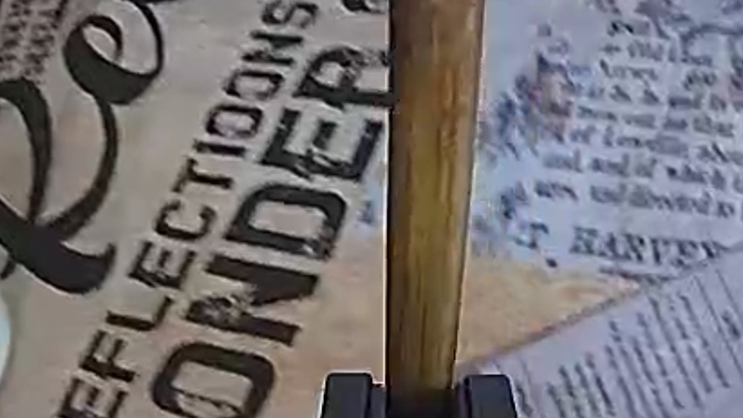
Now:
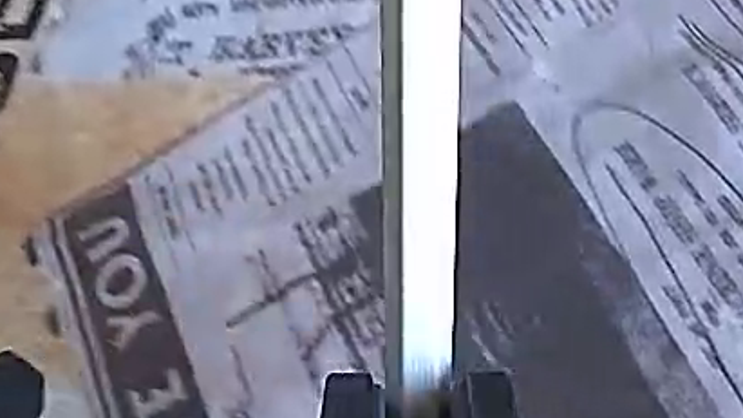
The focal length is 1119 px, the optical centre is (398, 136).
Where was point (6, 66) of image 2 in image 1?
[331, 208]
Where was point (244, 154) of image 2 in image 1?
[609, 365]
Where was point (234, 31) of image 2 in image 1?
[594, 223]
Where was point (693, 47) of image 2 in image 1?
out of view
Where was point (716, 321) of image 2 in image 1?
out of view
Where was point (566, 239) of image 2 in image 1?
out of view
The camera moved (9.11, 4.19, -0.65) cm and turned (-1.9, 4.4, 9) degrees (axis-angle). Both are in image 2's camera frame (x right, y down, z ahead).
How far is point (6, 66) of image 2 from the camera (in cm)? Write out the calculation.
In image 1: (331, 208)
Lens distortion: too large to triangulate
Depth: about 37.9 cm
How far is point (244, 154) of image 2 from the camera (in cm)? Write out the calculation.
In image 1: (609, 365)
Lens distortion: small
With the camera's turn undone = (609, 365) rotated by (1.9, -4.4, -9) degrees = (550, 296)
Disparity in x = 550 - 244 = 306 px
Pixels from centre = 550 - 398 = 152 px
Depth = (focal length * move right - pixels from centre * move ahead) / disparity = (1119 * 9.11 - 152 * (-0.65)) / 306 = (10194.09 - (-98.8)) / 306 = 10292.89 / 306 = 33.6 cm
